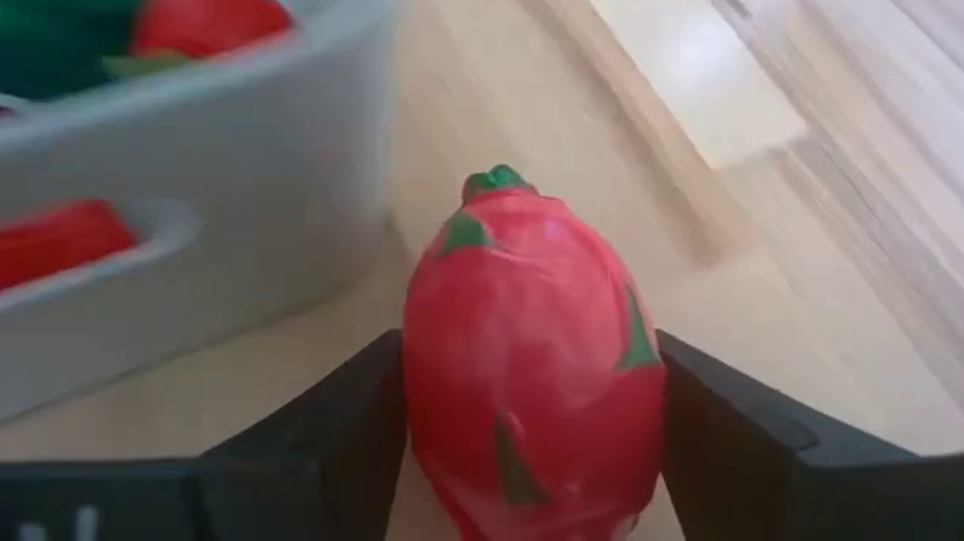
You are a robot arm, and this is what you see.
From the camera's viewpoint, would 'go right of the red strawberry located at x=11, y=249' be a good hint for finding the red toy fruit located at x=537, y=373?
yes

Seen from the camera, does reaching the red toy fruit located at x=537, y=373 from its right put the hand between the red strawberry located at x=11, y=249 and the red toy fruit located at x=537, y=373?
no

